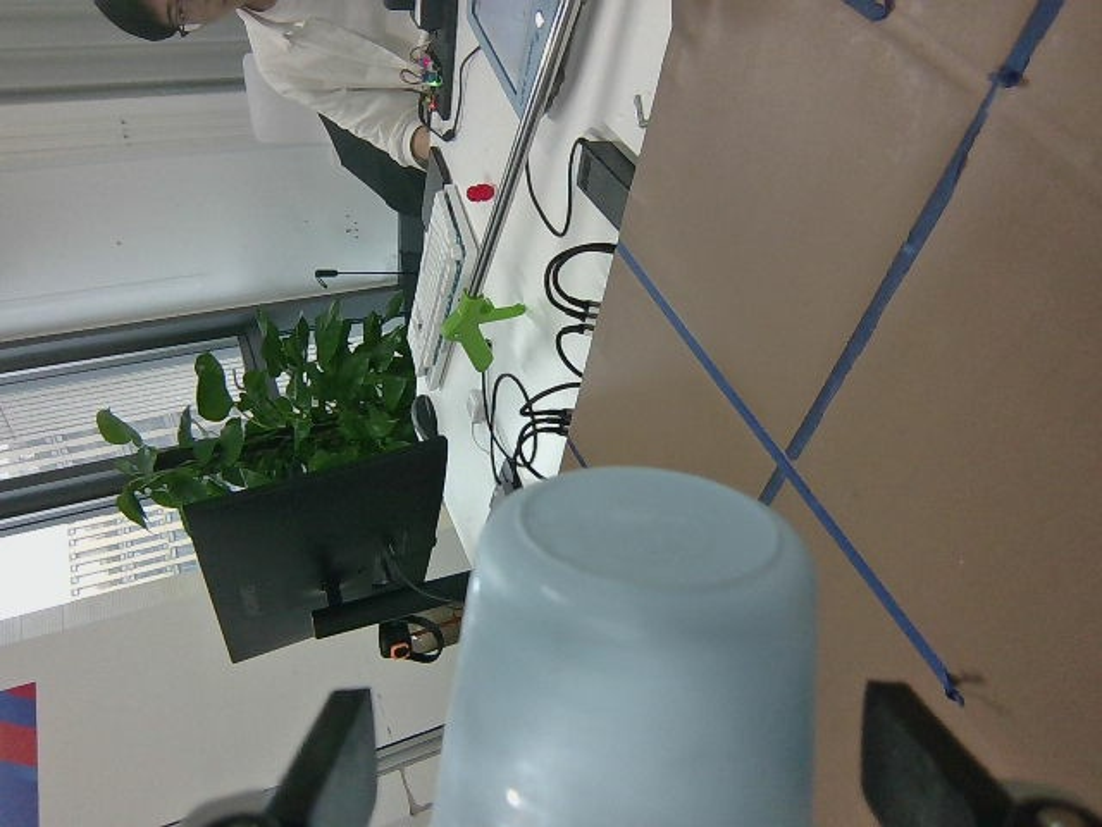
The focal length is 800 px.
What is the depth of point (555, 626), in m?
0.130
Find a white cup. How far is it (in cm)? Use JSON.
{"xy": [632, 690], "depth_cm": 12.6}
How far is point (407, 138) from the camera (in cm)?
159.7
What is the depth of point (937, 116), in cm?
36.1
